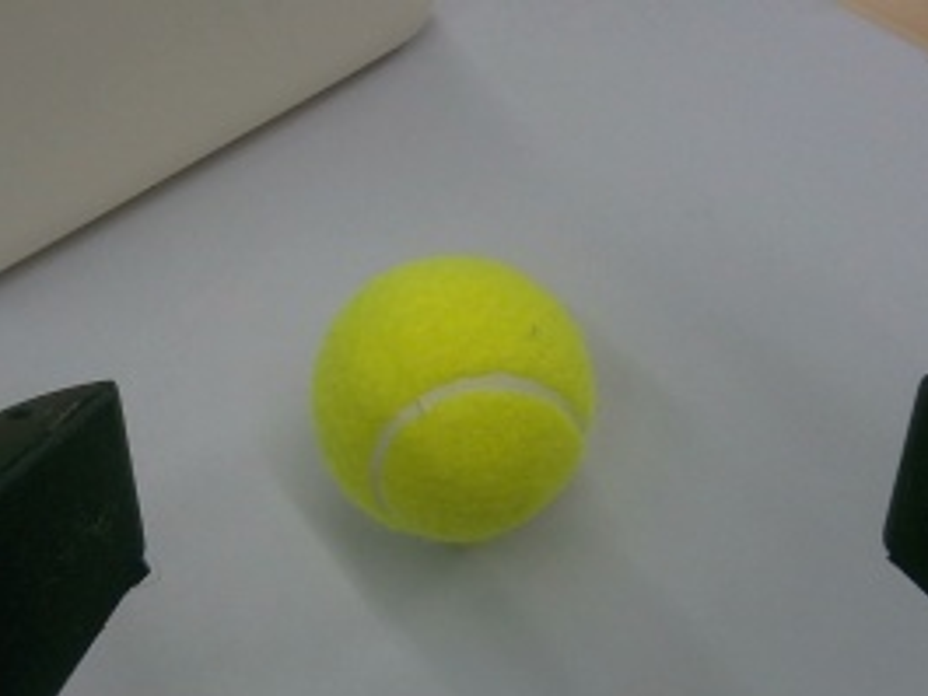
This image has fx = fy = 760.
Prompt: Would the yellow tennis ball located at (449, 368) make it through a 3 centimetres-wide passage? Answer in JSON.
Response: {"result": false}

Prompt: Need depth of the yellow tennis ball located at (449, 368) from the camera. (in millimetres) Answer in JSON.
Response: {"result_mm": 153}

